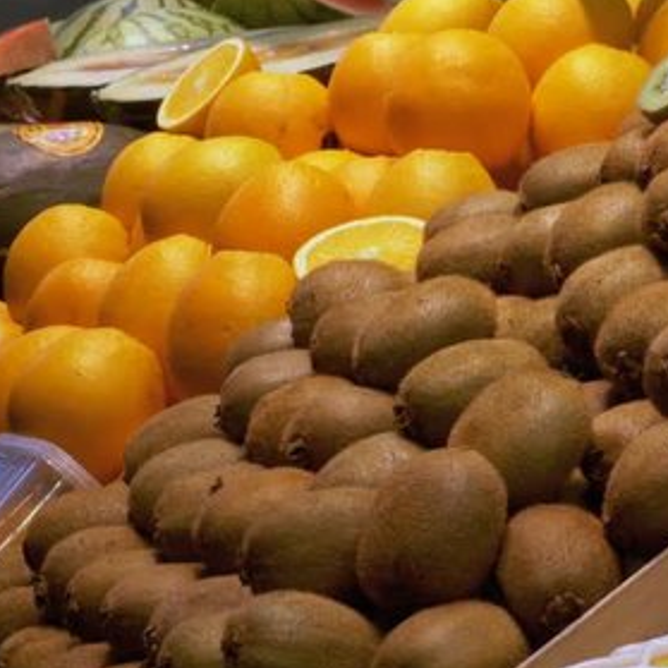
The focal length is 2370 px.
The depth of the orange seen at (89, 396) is 46.2 inches.
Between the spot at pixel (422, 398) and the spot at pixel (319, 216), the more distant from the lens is the spot at pixel (319, 216).
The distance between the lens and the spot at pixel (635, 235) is 40.0 inches.
